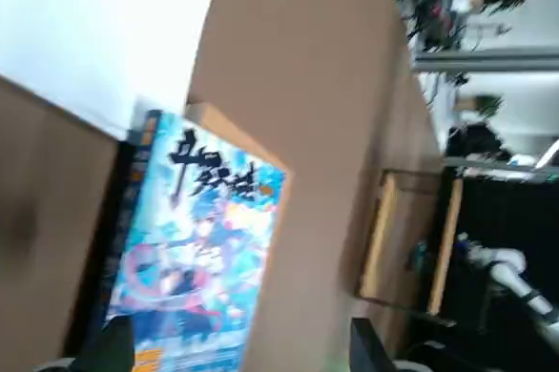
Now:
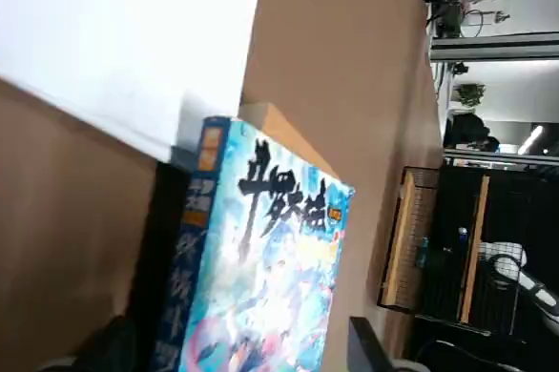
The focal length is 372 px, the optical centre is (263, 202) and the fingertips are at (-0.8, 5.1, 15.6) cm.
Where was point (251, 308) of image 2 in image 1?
[181, 246]
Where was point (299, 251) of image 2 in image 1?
[228, 213]
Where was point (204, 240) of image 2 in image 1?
[140, 191]
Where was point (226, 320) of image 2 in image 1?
[159, 249]
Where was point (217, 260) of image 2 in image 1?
[150, 205]
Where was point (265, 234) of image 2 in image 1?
[194, 194]
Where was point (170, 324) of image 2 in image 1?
[116, 246]
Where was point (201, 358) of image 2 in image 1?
[137, 270]
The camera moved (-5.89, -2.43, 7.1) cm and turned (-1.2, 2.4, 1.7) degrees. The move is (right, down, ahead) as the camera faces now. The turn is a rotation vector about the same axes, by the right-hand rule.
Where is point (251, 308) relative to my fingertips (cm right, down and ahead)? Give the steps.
Same point in image 1: (181, 246)
Lens distortion: small
Corrected for the turn = (181, 246) rotated by (1.2, -2.4, -1.7) degrees = (166, 241)
Parallax in x = 166 - 251 = -85 px
Pixels from centre = 166 - 263 = -97 px
Depth = (focal length * move right - pixels from centre * move ahead) / parallax = (372 * (-5.89) - (-97) * 7.1) / (-85) = (-2191.08 - (-688.7)) / (-85) = -1502.38 / (-85) = 17.7 cm
Right of the camera = (x - centre x) * depth / focal length = (251 - 263) * 17.7 / 372 = -0.6 cm
Down from the camera = (y - centre y) * depth / focal length = (308 - 202) * 17.7 / 372 = 5.0 cm
Offset = (right, down, depth) - fingertips = (-0.6, 5.0, 17.7) - (-0.8, 5.1, 15.6) = (0.2, -0.1, 2.1) cm
If I closed now, would that point be between the fingertips? no
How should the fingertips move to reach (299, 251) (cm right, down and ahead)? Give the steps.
Same point in image 1: (228, 213)
Lens distortion: small
Corrected for the turn = (228, 213) rotated by (1.2, -2.4, -1.7) degrees = (212, 207)
Parallax in x = 212 - 299 = -87 px
Pixels from centre = 212 - 263 = -51 px
Depth = (focal length * move right - pixels from centre * move ahead) / parallax = (372 * (-5.89) - (-51) * 7.1) / (-87) = (-2191.08 - (-362.1)) / (-87) = -1828.98 / (-87) = 21.0 cm
Right of the camera = (x - centre x) * depth / focal length = (299 - 263) * 21.0 / 372 = 2.0 cm
Down from the camera = (y - centre y) * depth / focal length = (251 - 202) * 21.0 / 372 = 2.8 cm
Offset = (right, down, depth) - fingertips = (2.0, 2.8, 21.0) - (-0.8, 5.1, 15.6) = (2.8, -2.3, 5.4) cm
If I closed now, would that point be between the fingertips? no
